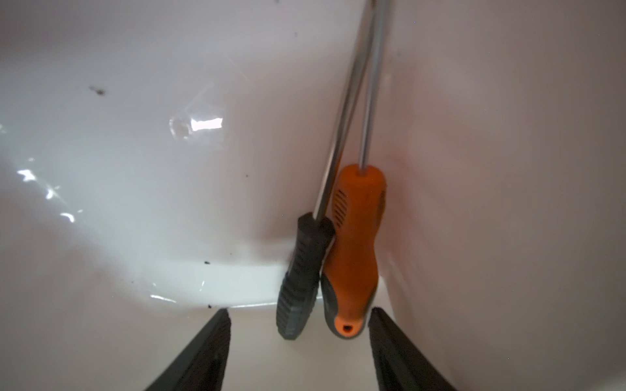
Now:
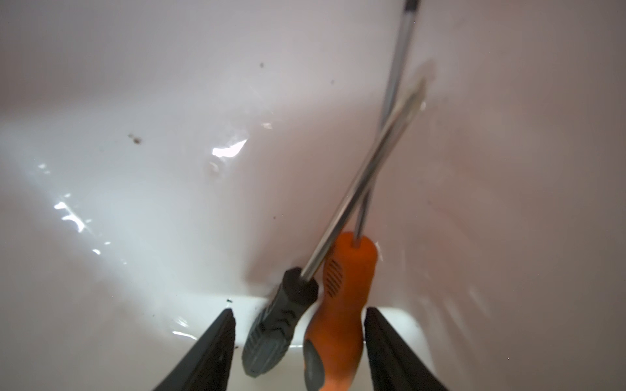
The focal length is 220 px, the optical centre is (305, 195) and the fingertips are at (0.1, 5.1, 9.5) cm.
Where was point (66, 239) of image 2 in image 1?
[32, 204]
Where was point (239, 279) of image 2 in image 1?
[225, 245]
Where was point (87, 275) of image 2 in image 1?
[59, 240]
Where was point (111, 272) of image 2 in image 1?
[84, 238]
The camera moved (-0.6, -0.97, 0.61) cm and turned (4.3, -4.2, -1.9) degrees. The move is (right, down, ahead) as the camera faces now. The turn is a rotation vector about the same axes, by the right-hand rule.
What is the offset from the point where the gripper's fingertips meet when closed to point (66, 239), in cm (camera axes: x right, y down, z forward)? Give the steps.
In image 1: (32, 204)
Lens distortion: small
With the camera's turn undone = (32, 204) rotated by (-4.3, 4.2, 1.9) degrees = (68, 211)
Parallax in y = 211 − 239 = -28 px
Pixels from centre = 211 − 195 = 16 px
Depth = (focal length × move down − pixels from centre × move ahead) / parallax = (220 × (-0.97) − 16 × 0.61) / (-28) = (-213.4 − 9.76) / (-28) = -223.16 / (-28) = 8.0 cm
Right of the camera = (x − centre x) × depth / focal length = (66 − 305) × 8.0 / 220 = -8.7 cm
Down from the camera = (y − centre y) × depth / focal length = (239 − 195) × 8.0 / 220 = 1.6 cm
Offset = (right, down, depth) − fingertips = (-8.7, 1.6, 8.0) − (0.1, 5.1, 9.5) = (-8.8, -3.5, -1.5) cm
Is that point where the fingertips would close? no
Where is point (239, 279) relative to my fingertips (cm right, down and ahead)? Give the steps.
In image 1: (225, 245)
Lens distortion: small, but non-square pixels can throw off triangulation
Depth by eye ≈ 10.9 cm
Right of the camera ≈ -3.3 cm
Down from the camera ≈ 3.9 cm
Offset = (right, down, depth) − fingertips = (-3.3, 3.9, 10.9) − (0.1, 5.1, 9.5) = (-3.4, -1.2, 1.4) cm
Is that point where the fingertips would close? no
